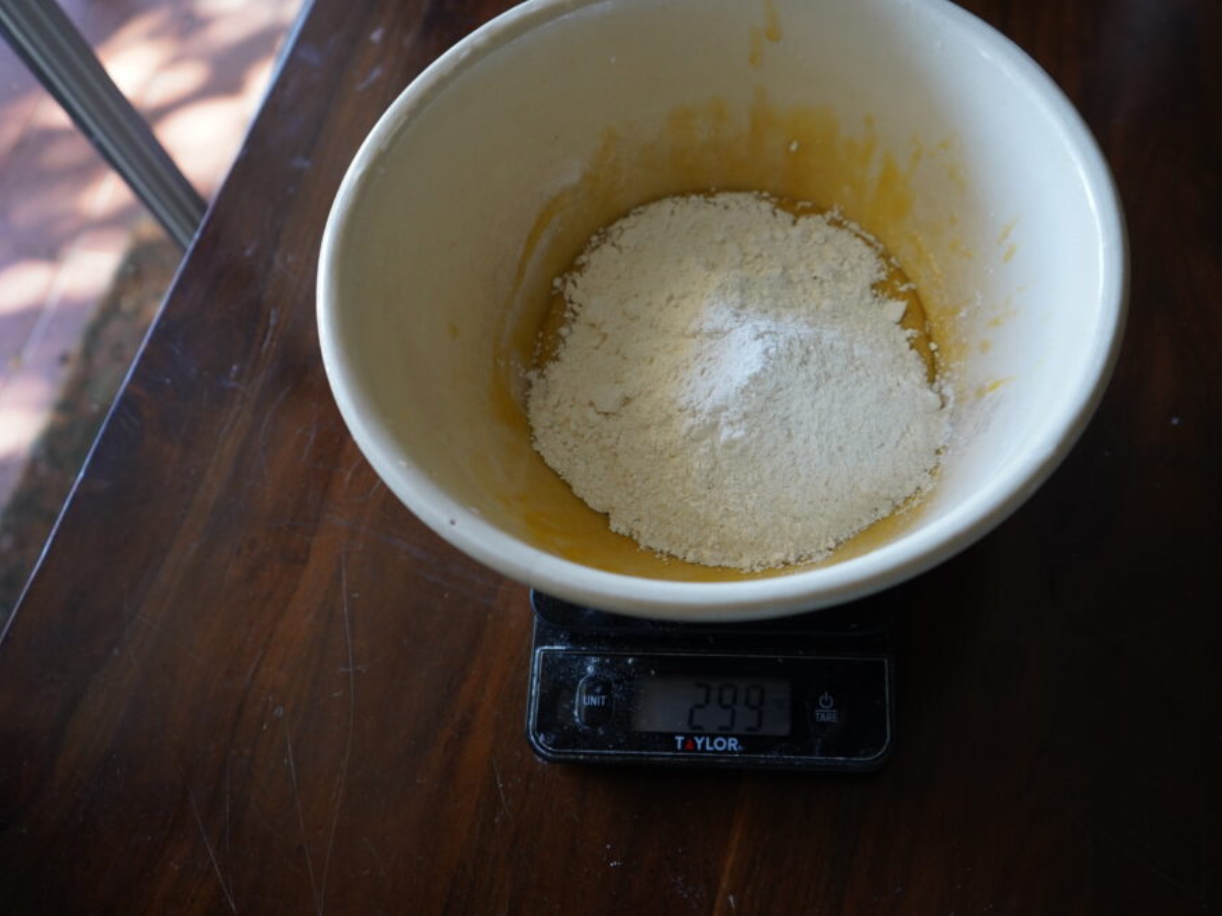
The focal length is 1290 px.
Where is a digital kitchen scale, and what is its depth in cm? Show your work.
Position in the image: (713, 688)
Opposite edges: (530, 688), (893, 688)
Span in the image = 893 − 530 = 363 px
True span ≈ 14.4 cm
Depth = focal length × true span / span in the image = 1290 × 14.4 / 363 = 51.2 cm
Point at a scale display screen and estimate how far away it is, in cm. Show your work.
Position in the image: (713, 704)
Opposite edges: (634, 702), (790, 705)
Span in the image = √((790 − 634)² + (705 − 702)²) = 156 px
True span ≈ 6.2 cm
Depth = focal length × true span / span in the image = 1290 × 6.2 / 156 = 51.3 cm
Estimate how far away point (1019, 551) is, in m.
0.550
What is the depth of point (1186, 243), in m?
0.604
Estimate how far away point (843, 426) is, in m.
0.536
